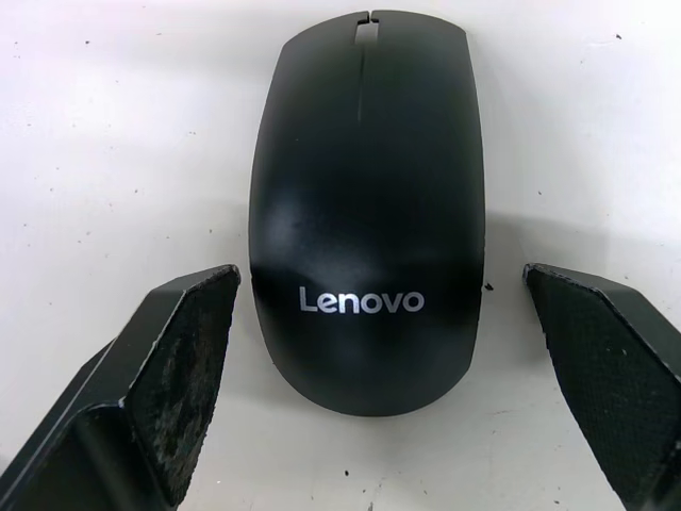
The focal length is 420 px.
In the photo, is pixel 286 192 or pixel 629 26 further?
pixel 629 26

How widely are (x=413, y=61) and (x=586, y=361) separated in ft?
0.253

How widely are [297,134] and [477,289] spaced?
5.4 centimetres

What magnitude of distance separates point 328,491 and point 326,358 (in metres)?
0.033

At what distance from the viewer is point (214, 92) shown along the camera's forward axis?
0.129m

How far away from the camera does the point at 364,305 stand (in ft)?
0.280

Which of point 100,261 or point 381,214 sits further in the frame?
point 100,261

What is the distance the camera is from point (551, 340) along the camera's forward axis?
0.298 ft

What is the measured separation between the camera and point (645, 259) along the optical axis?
3.91 inches

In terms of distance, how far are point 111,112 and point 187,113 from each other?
27mm

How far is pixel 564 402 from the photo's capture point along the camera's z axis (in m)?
0.091

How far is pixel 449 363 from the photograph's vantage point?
0.298 feet

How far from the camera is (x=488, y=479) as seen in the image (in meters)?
0.090

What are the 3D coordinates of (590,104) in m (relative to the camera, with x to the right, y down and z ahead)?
(0.069, -0.040, 0.112)

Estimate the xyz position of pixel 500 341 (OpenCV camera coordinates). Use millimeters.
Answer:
(38, 22, 99)

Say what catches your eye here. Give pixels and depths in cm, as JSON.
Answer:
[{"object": "mouse cover", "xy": [367, 208], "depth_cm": 8.7}]

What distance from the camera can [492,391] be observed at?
9.6cm
